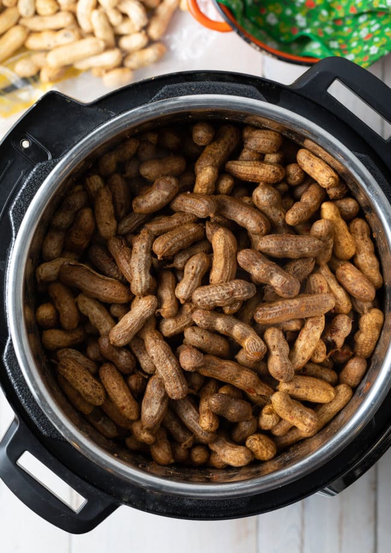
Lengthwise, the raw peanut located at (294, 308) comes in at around 2 inches.
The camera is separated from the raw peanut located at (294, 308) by 21 inches.
